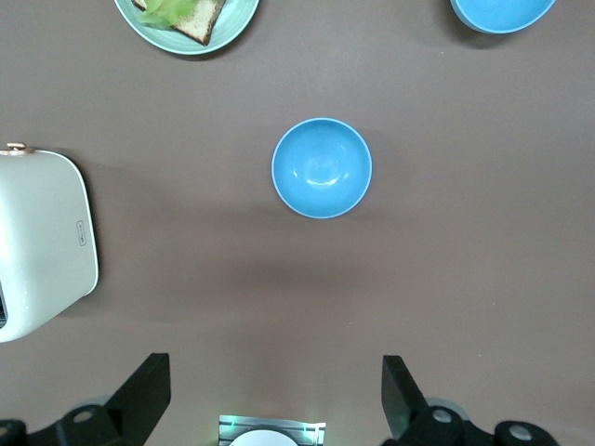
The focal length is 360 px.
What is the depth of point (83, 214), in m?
0.530
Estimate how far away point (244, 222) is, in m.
0.561
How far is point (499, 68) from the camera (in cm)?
49.3
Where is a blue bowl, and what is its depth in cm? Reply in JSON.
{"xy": [321, 166], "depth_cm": 52.6}
